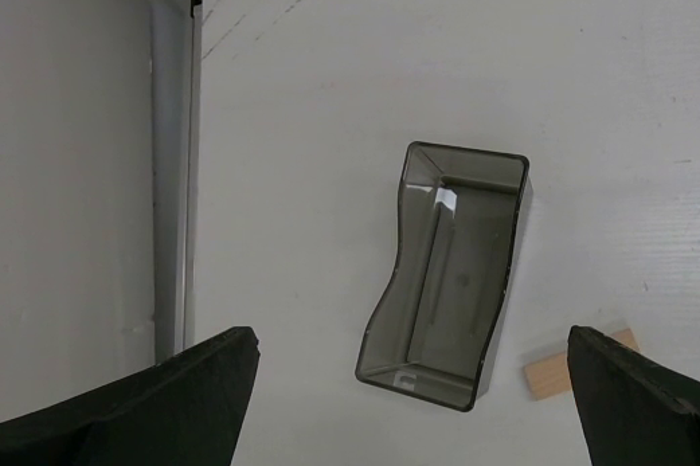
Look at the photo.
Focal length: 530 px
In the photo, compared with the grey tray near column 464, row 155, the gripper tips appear lower.
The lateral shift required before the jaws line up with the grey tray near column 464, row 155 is 2.9 cm right.
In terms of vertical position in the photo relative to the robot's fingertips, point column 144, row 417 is further down.
